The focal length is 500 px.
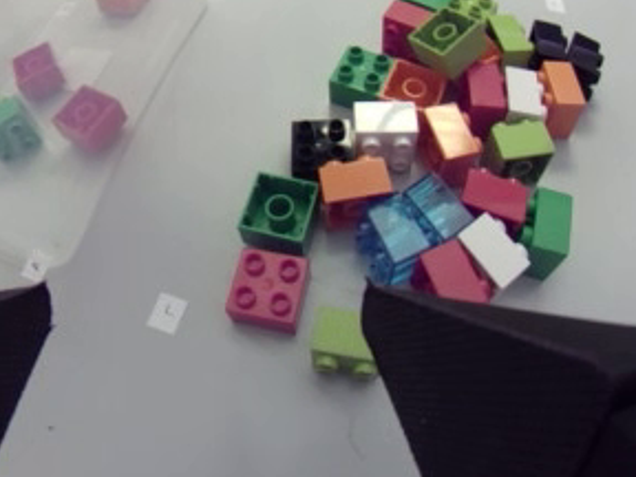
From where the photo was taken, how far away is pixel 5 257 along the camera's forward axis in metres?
0.246

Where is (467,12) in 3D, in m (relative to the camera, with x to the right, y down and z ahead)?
(0.103, -0.140, 0.293)

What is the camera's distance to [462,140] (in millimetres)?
236

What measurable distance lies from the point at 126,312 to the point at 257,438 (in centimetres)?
9.1

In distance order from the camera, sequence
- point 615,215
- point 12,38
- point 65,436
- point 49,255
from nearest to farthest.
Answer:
point 12,38, point 65,436, point 49,255, point 615,215

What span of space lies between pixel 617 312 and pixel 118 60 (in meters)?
0.296

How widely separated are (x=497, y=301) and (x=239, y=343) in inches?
4.95

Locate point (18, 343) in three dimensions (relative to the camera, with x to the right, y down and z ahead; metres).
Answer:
(-0.054, 0.022, 0.080)

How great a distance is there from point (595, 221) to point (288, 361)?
180 mm

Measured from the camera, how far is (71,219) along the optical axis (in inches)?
9.41

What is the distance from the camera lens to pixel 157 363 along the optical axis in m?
0.227

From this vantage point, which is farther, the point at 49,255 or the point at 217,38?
the point at 217,38

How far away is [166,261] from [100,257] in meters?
0.039

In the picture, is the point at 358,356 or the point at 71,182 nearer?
the point at 358,356

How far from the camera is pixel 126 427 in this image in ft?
0.698

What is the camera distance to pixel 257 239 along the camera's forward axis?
0.770 ft

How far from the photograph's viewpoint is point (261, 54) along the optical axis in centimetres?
30.7

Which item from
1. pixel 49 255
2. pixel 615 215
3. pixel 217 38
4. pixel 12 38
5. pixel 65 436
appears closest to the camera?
pixel 12 38

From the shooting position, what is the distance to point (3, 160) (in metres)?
0.171

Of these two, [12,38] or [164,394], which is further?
[164,394]

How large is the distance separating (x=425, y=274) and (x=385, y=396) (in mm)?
57

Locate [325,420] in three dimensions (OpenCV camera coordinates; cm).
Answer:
(0.6, 8.1, 21.5)

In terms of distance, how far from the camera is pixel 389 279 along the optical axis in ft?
0.749
